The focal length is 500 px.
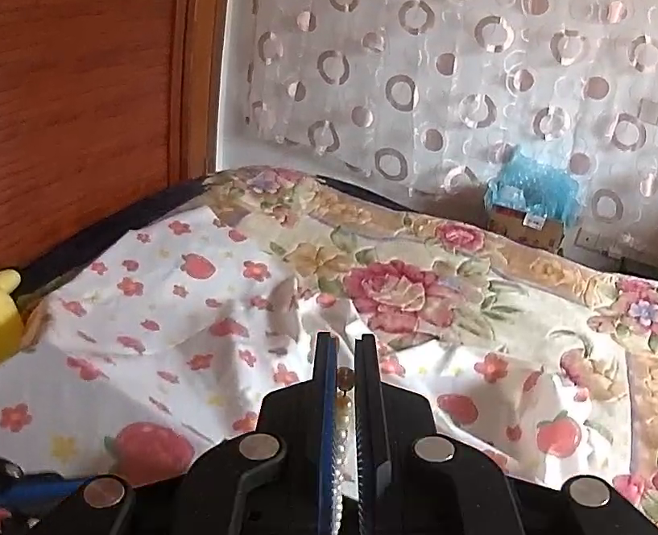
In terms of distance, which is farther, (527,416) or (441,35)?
(441,35)

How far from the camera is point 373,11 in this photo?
1828 mm

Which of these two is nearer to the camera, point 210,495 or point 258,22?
point 210,495

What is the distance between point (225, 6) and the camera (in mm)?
2027

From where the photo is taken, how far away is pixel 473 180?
6.594 ft

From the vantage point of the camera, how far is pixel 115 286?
2.886 feet

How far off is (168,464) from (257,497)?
14.07 inches

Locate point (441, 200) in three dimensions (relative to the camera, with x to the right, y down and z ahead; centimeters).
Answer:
(48.7, -28.8, 209.4)

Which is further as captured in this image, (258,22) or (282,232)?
(258,22)

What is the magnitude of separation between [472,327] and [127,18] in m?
1.058

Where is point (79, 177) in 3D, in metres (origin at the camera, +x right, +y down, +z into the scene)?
(-0.582, -0.198, 1.036)

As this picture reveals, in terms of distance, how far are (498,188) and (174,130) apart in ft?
4.210

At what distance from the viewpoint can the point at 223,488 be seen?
72 mm

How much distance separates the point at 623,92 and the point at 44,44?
1890 mm

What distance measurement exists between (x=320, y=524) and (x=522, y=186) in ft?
6.538

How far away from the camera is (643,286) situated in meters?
1.164

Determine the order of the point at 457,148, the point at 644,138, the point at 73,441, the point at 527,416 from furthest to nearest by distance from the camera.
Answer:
the point at 457,148, the point at 644,138, the point at 527,416, the point at 73,441

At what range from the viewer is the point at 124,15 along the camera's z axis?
3.187 ft

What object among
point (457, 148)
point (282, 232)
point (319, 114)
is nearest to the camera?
point (282, 232)

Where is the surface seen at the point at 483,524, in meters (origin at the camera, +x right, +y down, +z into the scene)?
(0.022, 0.038, 0.063)

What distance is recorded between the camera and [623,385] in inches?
35.75

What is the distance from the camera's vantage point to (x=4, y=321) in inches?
25.30

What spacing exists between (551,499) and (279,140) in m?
2.313
